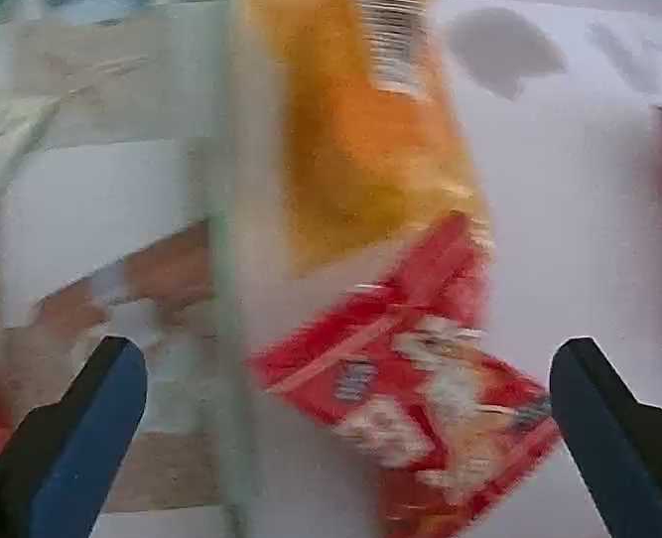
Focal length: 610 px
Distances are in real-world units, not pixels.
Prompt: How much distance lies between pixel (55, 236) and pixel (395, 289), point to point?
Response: 11.4 centimeters.

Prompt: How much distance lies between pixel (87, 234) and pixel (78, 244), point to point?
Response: 0.5 centimeters.

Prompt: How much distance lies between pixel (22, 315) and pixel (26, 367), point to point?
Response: 1.7 centimeters.

